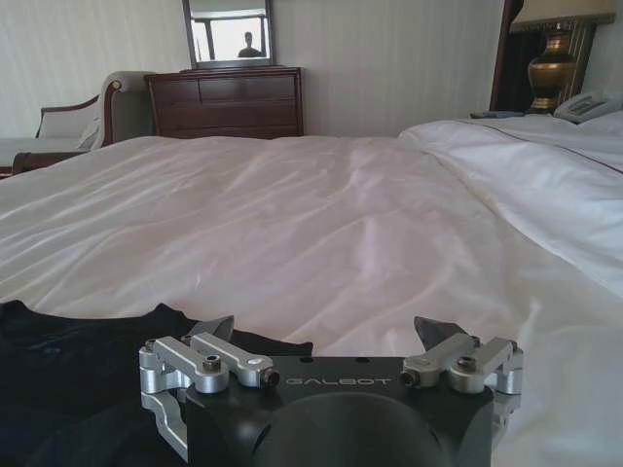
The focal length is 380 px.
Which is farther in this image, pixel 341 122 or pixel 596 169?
pixel 341 122

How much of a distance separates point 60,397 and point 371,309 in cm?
29.1

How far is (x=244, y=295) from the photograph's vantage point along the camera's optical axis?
444 mm

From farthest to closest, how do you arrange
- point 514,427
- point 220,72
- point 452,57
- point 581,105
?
point 452,57
point 220,72
point 581,105
point 514,427

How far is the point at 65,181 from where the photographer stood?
0.925m

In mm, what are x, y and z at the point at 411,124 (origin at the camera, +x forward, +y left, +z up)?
(3264, -890, 964)

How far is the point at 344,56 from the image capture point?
310.6 cm

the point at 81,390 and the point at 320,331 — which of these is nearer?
the point at 81,390

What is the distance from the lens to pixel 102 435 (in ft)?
0.808

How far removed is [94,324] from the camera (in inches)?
15.17

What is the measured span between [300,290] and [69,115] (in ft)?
11.910

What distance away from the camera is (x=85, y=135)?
2.859 meters

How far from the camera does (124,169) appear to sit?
3.326 ft

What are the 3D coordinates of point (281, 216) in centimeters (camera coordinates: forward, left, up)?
(65.2, 4.3, 3.4)

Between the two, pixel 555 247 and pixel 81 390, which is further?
pixel 555 247

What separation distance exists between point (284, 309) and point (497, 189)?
1.822 ft

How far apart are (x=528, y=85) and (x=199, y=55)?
2.635 metres

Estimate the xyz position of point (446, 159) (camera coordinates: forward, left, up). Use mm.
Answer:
(996, -363, 202)

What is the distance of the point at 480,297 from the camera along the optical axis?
41.3 cm

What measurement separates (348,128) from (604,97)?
194.8 centimetres

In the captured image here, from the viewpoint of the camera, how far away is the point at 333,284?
1.520 ft

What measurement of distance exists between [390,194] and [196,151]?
69.7 cm

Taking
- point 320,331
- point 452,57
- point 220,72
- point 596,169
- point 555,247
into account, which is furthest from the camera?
point 452,57
